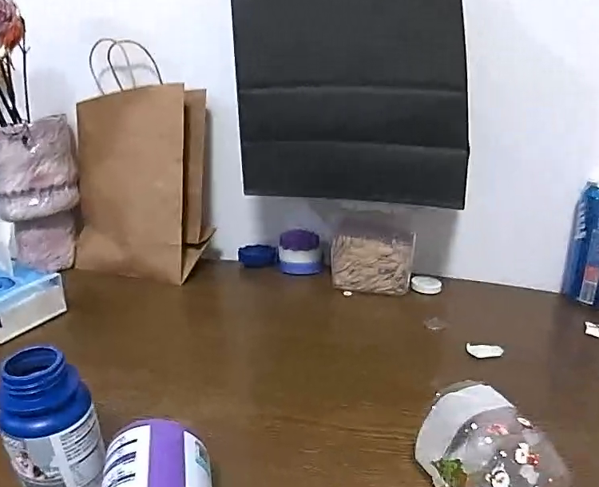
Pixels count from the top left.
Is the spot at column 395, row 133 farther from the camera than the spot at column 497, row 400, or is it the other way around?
the spot at column 395, row 133
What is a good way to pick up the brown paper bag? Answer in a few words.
Lift it by its handles.
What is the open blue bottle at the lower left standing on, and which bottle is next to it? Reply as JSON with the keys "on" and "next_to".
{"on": "brown table", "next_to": "purple and white bottle"}
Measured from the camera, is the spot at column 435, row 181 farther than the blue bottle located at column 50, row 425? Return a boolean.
true
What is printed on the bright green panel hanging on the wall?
The panel on the wall is black or dark grey, not green, and no print can be seen on it.
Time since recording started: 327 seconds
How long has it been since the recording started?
It has been 327 seconds since the recording started.
